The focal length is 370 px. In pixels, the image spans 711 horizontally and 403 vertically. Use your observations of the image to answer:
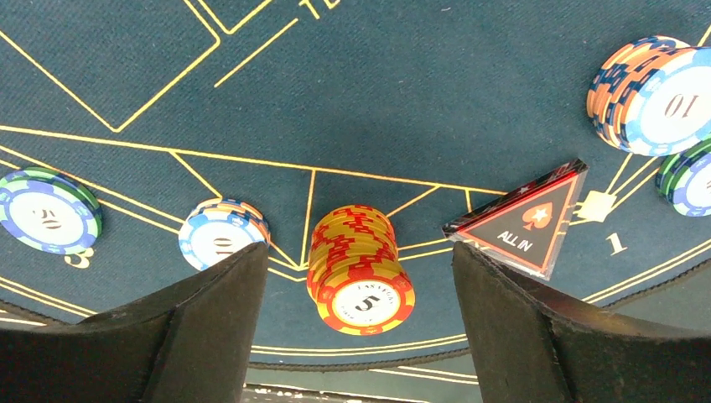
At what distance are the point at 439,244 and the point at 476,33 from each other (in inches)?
3.98

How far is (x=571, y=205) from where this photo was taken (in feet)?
0.565

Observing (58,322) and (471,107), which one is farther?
(58,322)

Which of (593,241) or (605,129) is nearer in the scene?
(605,129)

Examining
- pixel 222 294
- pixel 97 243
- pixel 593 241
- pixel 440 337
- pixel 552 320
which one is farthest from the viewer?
pixel 440 337

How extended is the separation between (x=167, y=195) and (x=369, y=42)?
0.110 m

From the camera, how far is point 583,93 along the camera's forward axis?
0.493ft

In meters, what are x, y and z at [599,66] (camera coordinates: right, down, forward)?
(0.096, -0.056, 0.145)

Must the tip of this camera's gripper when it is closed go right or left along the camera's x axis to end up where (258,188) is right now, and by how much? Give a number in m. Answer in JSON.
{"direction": "left", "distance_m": 0.045}

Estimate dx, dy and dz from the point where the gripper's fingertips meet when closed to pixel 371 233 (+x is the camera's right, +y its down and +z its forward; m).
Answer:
(0.006, -0.015, 0.007)

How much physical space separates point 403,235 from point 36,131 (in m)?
0.163

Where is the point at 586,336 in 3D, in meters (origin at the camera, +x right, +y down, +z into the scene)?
(0.039, 0.023, 0.063)

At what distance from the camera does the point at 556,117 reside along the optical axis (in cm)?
15.5

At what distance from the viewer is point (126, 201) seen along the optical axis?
163 mm

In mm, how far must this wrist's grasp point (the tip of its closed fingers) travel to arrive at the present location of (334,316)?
21

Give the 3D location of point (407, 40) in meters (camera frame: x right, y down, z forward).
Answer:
(0.017, -0.061, 0.135)

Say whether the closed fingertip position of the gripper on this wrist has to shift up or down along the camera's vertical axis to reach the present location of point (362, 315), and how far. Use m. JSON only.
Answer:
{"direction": "down", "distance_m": 0.019}

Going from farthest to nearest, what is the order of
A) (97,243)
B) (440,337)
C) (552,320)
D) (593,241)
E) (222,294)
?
(440,337)
(593,241)
(97,243)
(222,294)
(552,320)

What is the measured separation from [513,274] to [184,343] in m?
0.090

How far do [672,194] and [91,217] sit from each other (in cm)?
26.7

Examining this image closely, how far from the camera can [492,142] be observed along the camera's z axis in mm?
160

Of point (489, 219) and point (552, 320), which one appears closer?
point (552, 320)

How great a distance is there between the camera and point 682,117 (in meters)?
0.133

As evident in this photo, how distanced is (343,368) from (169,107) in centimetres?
19.0

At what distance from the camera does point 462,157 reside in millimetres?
163

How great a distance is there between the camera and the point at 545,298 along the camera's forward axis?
0.090 m

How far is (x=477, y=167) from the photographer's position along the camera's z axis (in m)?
0.167
